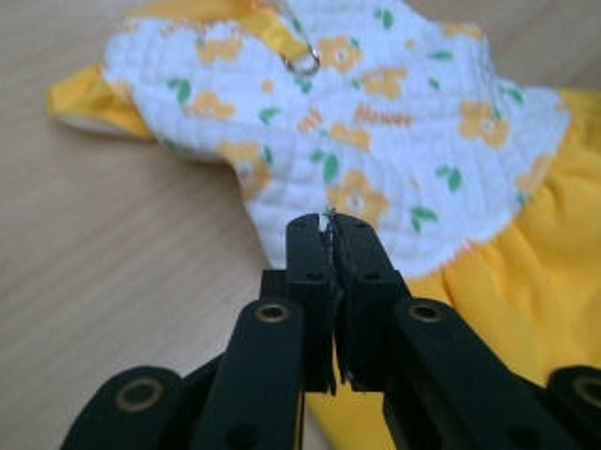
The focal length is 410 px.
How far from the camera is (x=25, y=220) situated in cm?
19.0

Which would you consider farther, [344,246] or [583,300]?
[583,300]

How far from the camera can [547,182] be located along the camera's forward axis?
200 mm

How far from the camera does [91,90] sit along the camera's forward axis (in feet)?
0.702

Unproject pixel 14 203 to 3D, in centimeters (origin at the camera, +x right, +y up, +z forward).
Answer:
(-14.1, 1.1, 19.4)

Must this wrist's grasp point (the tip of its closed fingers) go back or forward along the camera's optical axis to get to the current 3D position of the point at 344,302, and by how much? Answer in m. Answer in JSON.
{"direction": "back", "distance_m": 0.028}

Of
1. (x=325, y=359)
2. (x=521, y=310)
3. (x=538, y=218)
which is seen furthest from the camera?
(x=538, y=218)

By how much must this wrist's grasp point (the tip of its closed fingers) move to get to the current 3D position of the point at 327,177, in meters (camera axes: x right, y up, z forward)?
(0.007, 0.028, 0.062)

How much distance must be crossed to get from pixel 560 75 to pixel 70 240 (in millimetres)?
303

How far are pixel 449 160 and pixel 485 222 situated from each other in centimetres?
3.6

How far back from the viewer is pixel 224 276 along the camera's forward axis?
0.182m

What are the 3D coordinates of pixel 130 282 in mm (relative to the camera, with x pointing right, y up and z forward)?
(-75, -25, 178)

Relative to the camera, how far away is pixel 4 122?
8.65 inches

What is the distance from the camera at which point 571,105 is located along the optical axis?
22.7 cm

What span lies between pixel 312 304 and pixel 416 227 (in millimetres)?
121

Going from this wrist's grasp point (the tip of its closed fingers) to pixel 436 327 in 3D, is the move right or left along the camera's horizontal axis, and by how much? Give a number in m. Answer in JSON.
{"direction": "right", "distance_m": 0.018}

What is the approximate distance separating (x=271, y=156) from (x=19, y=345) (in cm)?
12.9

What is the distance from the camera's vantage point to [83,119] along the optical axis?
21.2 centimetres

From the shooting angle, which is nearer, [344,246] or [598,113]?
[344,246]

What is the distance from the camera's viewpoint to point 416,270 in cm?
17.9

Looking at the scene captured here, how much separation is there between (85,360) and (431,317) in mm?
145

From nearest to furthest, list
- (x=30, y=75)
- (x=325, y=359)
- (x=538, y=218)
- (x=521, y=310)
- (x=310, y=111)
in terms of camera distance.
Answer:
1. (x=325, y=359)
2. (x=521, y=310)
3. (x=538, y=218)
4. (x=310, y=111)
5. (x=30, y=75)

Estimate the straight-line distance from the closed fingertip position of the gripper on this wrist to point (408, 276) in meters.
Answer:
0.077

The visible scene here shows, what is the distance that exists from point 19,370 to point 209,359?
0.075 metres

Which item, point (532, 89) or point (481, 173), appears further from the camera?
point (532, 89)

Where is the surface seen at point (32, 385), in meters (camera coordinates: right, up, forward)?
(-0.104, -0.063, 0.153)

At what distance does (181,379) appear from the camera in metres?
0.060
